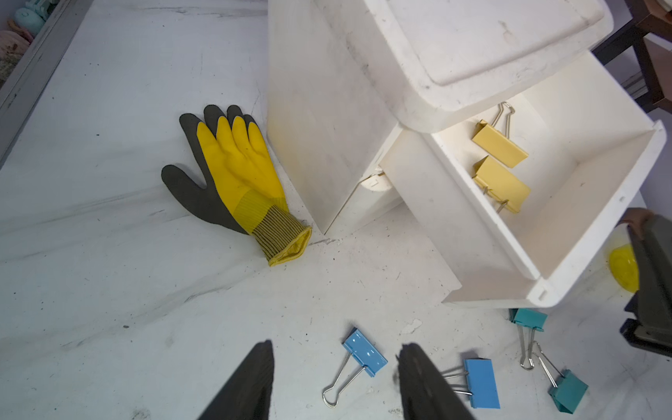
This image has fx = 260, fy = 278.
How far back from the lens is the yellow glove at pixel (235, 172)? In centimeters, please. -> approx. 34.3 cm
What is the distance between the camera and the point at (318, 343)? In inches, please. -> approx. 12.6 in
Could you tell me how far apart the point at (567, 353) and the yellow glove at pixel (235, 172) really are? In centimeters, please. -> approx. 55.1 cm
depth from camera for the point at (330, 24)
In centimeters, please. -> approx. 17.3 cm
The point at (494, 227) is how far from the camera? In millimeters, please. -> approx. 158 mm
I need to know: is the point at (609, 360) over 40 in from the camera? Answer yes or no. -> no
